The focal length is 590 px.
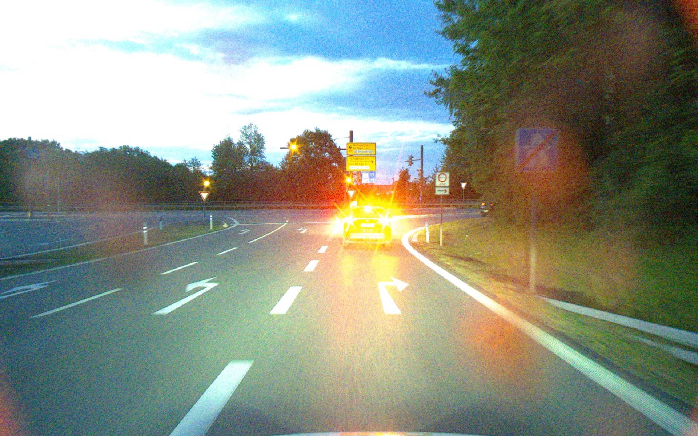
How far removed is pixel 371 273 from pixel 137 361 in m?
8.97

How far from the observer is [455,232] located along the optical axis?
34.7m

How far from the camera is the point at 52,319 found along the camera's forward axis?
902 centimetres

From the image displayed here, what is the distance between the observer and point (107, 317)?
9.15m

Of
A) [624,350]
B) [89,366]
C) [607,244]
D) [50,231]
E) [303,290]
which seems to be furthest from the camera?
[50,231]

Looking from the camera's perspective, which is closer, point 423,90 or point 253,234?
point 423,90

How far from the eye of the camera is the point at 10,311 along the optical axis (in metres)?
9.84

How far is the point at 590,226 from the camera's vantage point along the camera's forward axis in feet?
59.2

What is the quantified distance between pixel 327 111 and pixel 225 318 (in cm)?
4186

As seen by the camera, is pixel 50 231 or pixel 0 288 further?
pixel 50 231

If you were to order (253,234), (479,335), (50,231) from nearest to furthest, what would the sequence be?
1. (479,335)
2. (253,234)
3. (50,231)

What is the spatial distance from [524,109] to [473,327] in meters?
8.98

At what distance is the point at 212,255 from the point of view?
68.9 feet

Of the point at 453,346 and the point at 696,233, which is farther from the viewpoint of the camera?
the point at 696,233

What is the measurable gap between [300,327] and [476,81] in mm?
13072

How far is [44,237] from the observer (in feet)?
107

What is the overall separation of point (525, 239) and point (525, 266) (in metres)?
3.09

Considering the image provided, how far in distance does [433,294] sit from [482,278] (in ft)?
10.1

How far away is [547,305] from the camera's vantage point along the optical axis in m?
9.96

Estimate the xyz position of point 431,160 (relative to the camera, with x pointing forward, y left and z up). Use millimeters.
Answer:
(25310, -3303, 2218)

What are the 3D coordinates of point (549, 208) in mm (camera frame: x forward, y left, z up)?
(20329, -6758, 214)

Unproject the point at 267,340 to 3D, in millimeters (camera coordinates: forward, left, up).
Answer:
(7148, 1069, -1465)

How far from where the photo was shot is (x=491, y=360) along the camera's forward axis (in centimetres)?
636
